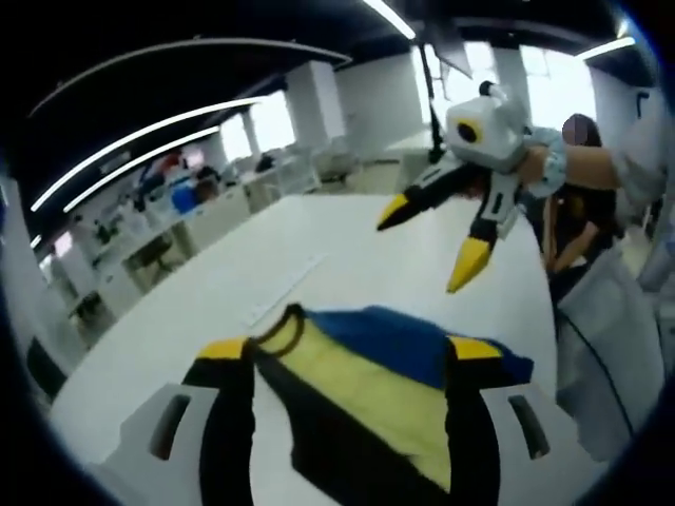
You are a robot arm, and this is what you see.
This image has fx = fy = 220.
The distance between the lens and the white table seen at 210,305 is 0.505 m.
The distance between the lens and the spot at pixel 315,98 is 3.506 m.
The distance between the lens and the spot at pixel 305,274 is 0.553 m.
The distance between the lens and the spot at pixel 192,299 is 0.537 m.
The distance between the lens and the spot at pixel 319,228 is 0.769 m.
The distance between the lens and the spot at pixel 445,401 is 0.226 m.
